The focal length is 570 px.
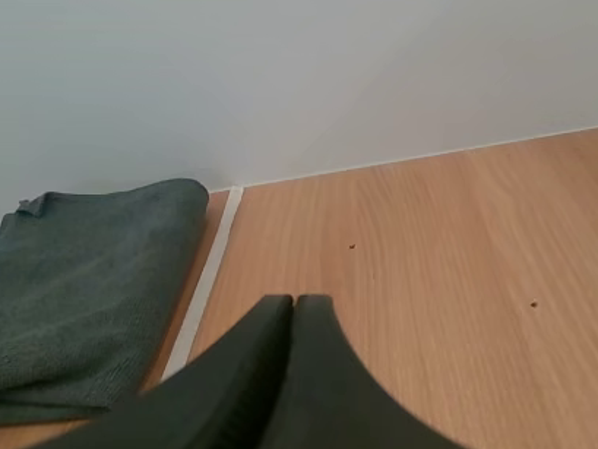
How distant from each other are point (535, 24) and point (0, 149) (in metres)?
0.462

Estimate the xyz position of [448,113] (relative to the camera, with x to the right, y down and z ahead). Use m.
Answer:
(0.124, -0.092, 0.457)

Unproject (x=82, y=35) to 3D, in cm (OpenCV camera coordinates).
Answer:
(-16.8, -14.8, 44.9)

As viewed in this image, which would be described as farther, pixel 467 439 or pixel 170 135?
pixel 170 135

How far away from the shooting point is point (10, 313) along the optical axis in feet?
1.283

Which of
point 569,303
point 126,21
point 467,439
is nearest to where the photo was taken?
point 467,439

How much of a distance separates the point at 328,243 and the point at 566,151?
0.672 feet

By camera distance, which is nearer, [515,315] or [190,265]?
[515,315]

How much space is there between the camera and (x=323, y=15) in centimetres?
42.0

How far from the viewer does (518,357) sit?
0.282 metres

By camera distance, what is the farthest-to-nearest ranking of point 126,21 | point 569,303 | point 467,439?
point 126,21 > point 569,303 > point 467,439

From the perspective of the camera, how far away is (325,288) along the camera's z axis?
368 millimetres

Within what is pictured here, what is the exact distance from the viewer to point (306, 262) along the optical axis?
0.397 metres

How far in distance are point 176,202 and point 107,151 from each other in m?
0.107

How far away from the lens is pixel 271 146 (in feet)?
1.611

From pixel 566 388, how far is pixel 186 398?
0.773ft

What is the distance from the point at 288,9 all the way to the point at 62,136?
9.02 inches

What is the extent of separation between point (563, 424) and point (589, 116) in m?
0.295

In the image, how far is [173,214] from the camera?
1.423 feet

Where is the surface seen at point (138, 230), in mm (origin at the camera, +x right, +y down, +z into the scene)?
(-115, 3, 425)

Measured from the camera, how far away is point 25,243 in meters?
0.444

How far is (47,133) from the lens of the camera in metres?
0.504

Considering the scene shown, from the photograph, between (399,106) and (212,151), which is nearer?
(399,106)
